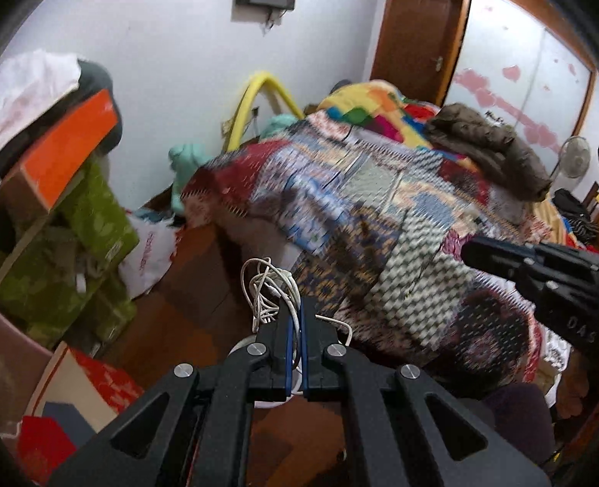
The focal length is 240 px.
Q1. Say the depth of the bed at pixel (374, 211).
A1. Roughly 46.9 cm

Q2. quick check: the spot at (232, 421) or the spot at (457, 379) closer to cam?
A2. The spot at (232, 421)

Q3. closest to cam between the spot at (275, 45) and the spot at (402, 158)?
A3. The spot at (402, 158)

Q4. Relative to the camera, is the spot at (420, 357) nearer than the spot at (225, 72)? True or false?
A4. True

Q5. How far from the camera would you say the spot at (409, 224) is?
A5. Roughly 45.6 cm

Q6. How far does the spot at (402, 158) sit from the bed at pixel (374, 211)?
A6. Roughly 39.3 cm

